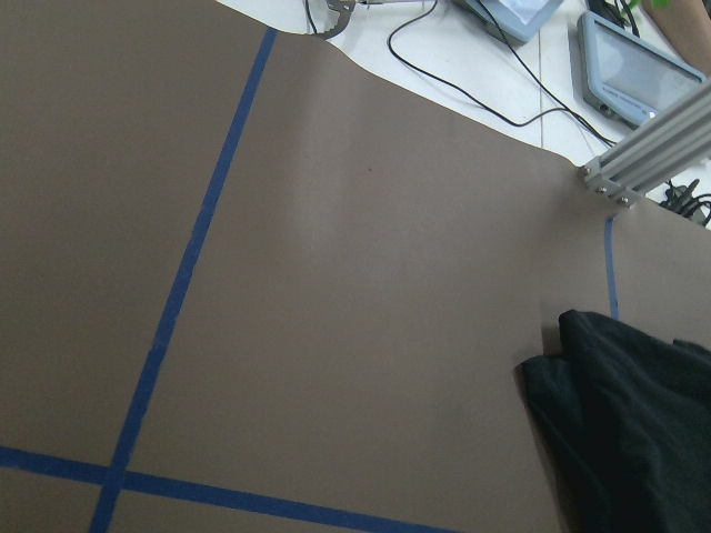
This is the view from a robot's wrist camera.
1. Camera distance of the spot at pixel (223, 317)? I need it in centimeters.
35.8 cm
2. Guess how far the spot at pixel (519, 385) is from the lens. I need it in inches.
17.0 in
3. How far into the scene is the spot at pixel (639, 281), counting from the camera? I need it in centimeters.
55.0 cm
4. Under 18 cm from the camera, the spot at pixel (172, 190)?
no
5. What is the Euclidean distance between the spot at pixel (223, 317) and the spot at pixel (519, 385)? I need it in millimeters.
248 mm
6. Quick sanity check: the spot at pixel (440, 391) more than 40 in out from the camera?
no
